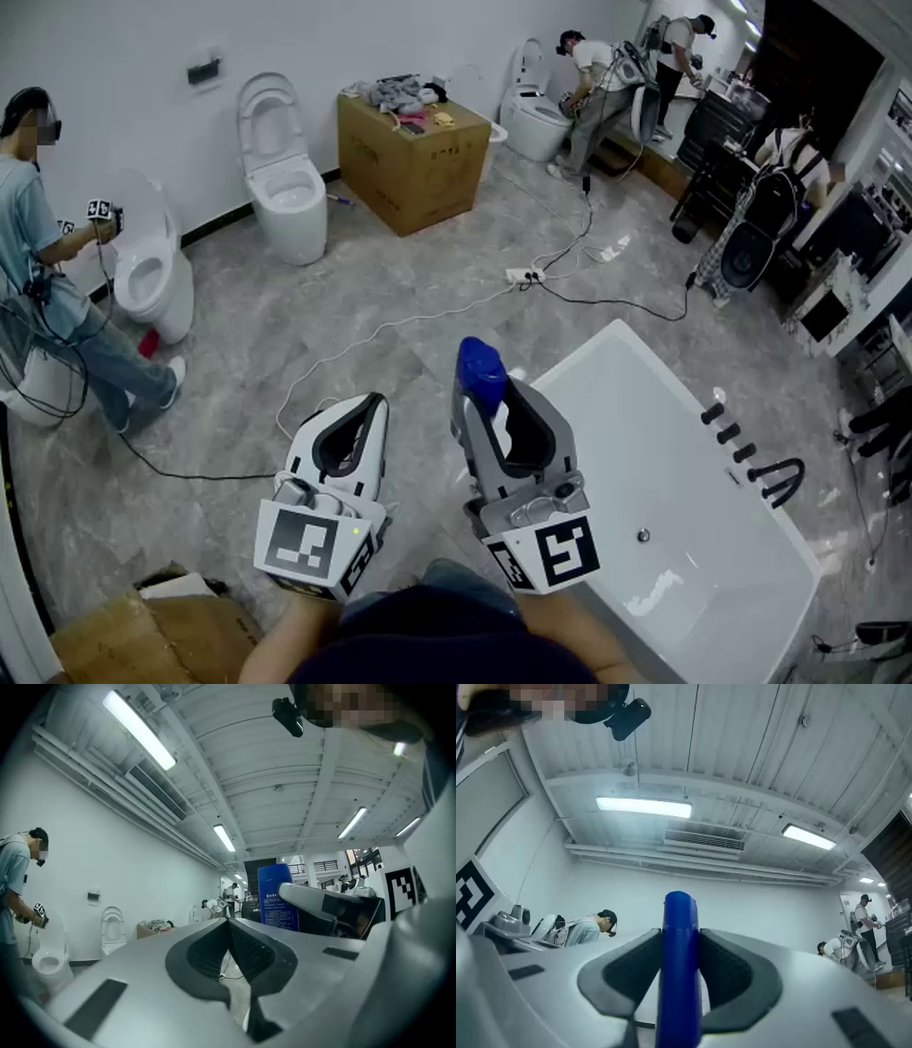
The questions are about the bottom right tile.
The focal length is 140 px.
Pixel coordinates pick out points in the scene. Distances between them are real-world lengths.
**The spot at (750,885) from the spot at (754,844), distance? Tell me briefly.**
Approximately 0.91 metres.

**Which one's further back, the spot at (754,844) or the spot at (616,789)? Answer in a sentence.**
The spot at (754,844) is the more distant one.

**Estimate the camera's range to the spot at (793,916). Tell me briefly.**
Roughly 2.45 metres.

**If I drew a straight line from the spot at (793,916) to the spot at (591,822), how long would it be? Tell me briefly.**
About 4.40 metres apart.

